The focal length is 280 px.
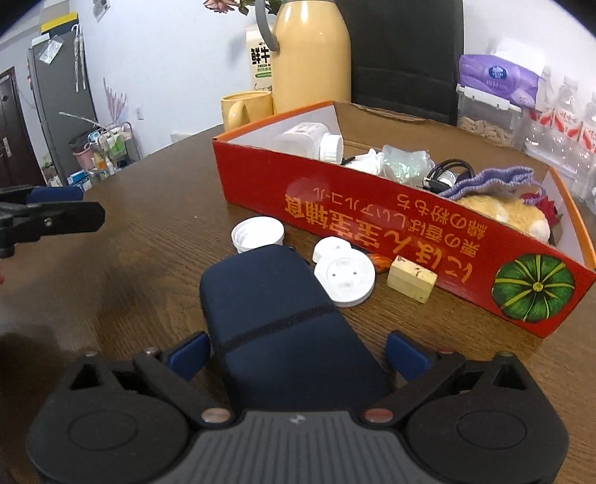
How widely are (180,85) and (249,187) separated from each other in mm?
1077

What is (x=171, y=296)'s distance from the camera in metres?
0.19

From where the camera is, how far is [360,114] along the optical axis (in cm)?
35.2

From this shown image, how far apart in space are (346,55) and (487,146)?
0.880 feet

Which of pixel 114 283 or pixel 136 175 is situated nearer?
pixel 114 283

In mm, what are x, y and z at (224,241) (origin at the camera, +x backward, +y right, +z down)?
(-236, -65, -24)

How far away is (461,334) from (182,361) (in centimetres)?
16.3

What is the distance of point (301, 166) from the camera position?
0.630 feet

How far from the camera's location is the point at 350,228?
7.97 inches

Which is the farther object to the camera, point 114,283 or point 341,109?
point 341,109

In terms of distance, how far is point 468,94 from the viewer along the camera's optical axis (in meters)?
0.31

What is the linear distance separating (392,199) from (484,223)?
60mm

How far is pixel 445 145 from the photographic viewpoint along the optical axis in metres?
0.30

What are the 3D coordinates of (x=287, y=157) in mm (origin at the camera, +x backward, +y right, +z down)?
(-194, -9, -83)

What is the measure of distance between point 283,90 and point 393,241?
14.13 inches

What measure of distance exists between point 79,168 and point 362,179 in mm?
2559

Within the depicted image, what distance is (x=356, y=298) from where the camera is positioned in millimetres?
171

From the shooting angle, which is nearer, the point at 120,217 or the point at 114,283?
the point at 114,283

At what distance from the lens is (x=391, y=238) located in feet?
0.61

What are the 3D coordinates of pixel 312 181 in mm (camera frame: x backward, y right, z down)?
(-195, 10, -64)

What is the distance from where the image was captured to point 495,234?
0.13 metres

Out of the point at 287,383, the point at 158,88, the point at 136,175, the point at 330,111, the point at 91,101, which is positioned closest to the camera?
the point at 287,383

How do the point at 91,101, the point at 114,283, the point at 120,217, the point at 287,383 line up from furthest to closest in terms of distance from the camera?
1. the point at 91,101
2. the point at 120,217
3. the point at 114,283
4. the point at 287,383
